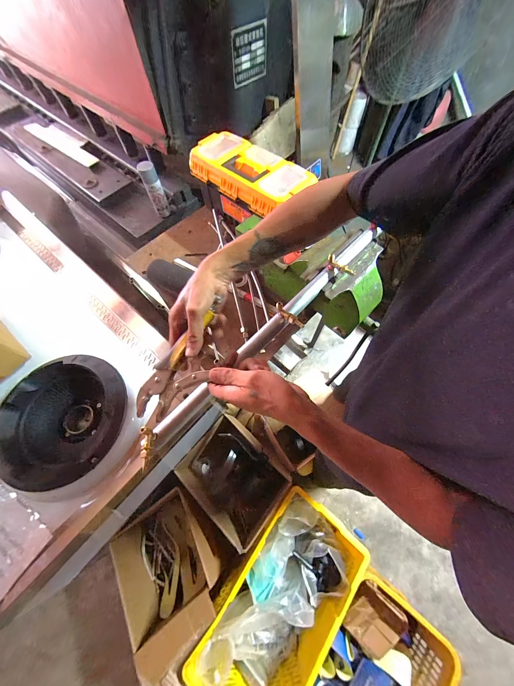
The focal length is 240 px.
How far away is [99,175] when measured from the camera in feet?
3.556

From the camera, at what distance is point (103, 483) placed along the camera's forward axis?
66.3 cm

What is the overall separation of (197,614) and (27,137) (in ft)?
7.373

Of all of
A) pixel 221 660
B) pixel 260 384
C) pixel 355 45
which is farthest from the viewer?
pixel 355 45

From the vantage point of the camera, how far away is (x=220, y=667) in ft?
2.485

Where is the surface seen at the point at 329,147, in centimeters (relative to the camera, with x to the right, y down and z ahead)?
(64.3, -173.5, 210.7)

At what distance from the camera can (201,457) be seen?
1.169 m

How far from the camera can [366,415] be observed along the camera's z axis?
445mm

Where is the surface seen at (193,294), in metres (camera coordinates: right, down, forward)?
(-0.091, -0.070, 0.340)

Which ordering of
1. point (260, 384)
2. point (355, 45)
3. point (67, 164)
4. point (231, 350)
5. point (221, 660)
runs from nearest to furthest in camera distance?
point (260, 384), point (231, 350), point (221, 660), point (67, 164), point (355, 45)

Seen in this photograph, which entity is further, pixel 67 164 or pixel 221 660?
pixel 67 164

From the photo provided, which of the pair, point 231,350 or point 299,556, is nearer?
point 231,350

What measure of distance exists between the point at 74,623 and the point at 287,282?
1.660m

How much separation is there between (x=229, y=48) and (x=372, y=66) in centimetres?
55.3

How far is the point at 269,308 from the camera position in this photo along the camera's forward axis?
74.0 cm

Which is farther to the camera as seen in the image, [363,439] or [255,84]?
[255,84]

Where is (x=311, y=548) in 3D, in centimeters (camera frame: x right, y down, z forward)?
(20.2, 76.4, 87.9)

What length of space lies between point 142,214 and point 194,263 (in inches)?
18.85

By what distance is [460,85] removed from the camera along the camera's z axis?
1.713 m

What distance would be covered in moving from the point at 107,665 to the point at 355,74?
12.057ft

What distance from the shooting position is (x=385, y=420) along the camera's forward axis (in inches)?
15.77

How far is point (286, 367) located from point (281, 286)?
28.14 inches

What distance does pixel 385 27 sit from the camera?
2.745 ft
